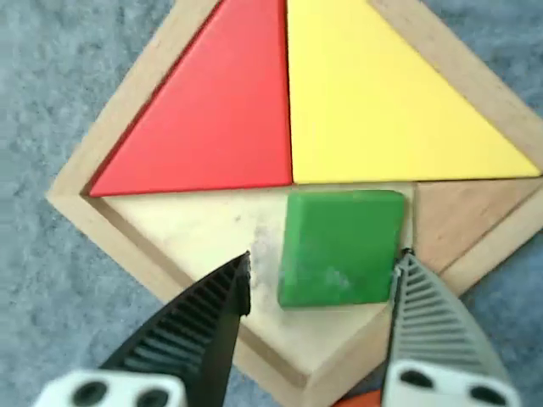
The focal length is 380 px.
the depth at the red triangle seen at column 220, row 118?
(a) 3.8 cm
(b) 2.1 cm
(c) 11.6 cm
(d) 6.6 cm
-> (c) 11.6 cm
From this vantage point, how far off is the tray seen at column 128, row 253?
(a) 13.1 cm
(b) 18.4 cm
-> (a) 13.1 cm
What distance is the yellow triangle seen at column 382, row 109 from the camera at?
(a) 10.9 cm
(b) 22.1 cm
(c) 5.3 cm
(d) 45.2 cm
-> (a) 10.9 cm
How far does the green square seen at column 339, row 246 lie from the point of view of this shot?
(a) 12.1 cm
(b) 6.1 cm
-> (a) 12.1 cm
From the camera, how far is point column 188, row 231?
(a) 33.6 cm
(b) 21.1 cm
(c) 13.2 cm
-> (c) 13.2 cm
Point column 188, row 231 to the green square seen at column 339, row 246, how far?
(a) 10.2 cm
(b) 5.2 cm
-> (b) 5.2 cm
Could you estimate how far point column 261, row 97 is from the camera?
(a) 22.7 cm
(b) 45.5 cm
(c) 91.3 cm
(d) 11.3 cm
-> (d) 11.3 cm
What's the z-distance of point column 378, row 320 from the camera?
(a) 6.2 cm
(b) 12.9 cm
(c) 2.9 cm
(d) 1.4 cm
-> (b) 12.9 cm
